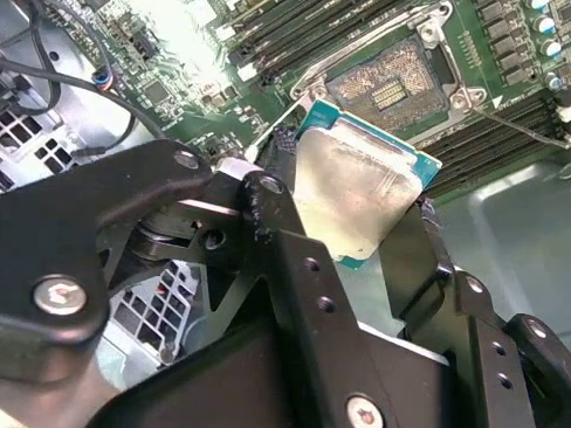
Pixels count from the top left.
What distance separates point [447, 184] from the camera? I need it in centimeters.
About 30.6 centimetres.

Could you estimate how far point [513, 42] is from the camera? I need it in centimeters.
About 25.3 centimetres.

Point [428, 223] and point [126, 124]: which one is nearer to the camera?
Point [428, 223].

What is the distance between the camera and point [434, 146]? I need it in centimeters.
About 29.1 centimetres.

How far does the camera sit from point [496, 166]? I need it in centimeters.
About 29.7 centimetres.

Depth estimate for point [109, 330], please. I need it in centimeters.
About 29.6 centimetres.

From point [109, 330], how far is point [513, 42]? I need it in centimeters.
About 29.5 centimetres.

